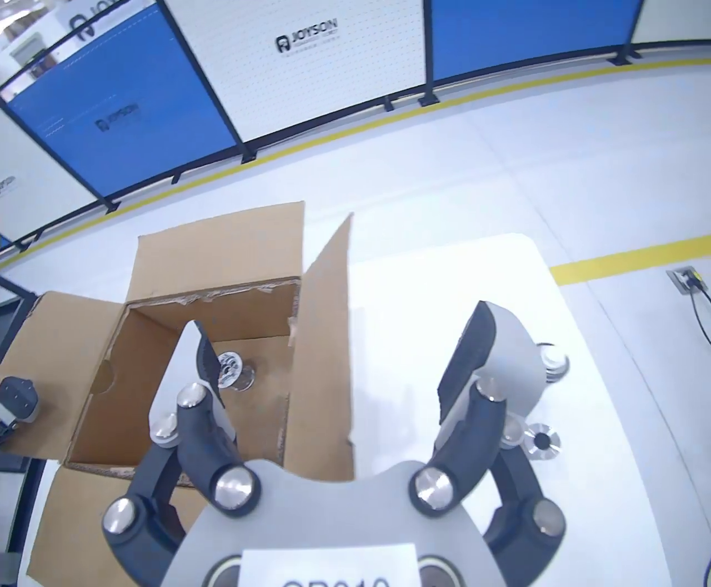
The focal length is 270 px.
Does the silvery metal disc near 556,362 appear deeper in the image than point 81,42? No
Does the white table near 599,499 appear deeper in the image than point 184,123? No
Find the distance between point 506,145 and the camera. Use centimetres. Approximately 153.9 cm.
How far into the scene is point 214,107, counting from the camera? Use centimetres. Close to 183.6 cm.
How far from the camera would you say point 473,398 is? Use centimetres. Estimated at 7.7 cm.
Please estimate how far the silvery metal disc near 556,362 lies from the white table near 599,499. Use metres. About 0.174 m, straight-line.
